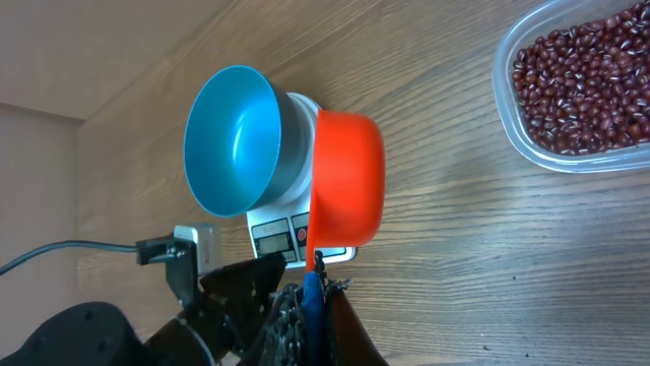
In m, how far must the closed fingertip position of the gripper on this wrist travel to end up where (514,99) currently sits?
0.213

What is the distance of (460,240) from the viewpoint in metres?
0.309

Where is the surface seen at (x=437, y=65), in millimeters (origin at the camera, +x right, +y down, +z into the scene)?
(116, -117, 332)

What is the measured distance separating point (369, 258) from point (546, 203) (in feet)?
0.579

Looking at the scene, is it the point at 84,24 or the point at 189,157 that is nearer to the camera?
the point at 189,157

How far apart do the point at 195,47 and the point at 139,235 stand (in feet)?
1.281

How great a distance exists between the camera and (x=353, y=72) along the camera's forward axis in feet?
1.282

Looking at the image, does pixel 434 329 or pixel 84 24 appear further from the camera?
pixel 84 24

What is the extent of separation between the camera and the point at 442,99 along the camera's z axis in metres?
0.327

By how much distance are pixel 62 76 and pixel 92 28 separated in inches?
7.84

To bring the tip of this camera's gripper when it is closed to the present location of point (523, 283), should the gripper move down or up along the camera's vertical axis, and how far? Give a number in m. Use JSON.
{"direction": "down", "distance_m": 0.051}

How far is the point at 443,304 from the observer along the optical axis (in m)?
0.314

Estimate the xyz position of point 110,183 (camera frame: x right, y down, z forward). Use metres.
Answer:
(-0.503, 0.004, 0.776)

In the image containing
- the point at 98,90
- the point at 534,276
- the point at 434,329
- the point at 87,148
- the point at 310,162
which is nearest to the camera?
the point at 534,276

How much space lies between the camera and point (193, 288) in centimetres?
27.3

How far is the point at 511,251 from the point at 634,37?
176 millimetres

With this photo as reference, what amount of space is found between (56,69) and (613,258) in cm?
91.9

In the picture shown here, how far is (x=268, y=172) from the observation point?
0.411 m

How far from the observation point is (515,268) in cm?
28.1

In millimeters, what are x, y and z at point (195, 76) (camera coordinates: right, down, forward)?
(-227, -188, 588)

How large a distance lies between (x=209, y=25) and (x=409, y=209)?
476mm

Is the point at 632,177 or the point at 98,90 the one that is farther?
the point at 98,90

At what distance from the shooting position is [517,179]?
0.284m

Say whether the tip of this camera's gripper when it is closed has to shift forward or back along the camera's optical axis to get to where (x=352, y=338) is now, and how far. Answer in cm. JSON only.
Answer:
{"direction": "back", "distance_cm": 3.2}

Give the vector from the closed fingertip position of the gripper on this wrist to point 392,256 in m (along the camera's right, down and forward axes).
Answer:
(0.074, 0.044, 0.253)

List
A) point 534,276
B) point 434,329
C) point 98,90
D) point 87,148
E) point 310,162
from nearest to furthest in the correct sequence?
point 534,276 < point 434,329 < point 310,162 < point 98,90 < point 87,148

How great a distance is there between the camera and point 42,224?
0.832 m
